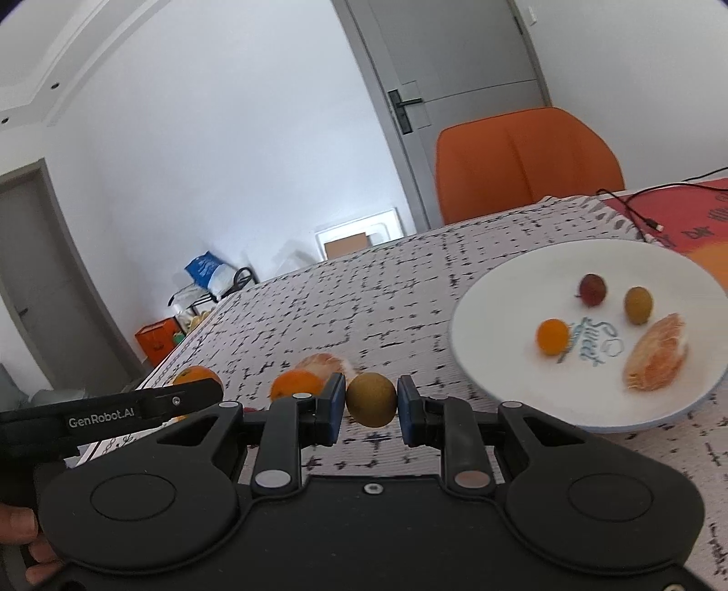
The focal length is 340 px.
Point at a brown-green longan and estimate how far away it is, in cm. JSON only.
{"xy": [371, 399], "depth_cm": 11.9}
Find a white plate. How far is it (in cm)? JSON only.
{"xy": [482, 355], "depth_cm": 20.9}
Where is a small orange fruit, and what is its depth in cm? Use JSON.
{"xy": [553, 337], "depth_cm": 20.3}
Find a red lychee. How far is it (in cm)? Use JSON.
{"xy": [593, 289], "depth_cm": 22.6}
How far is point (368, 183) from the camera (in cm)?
167.7
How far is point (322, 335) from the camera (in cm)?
35.0
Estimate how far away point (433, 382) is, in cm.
24.0
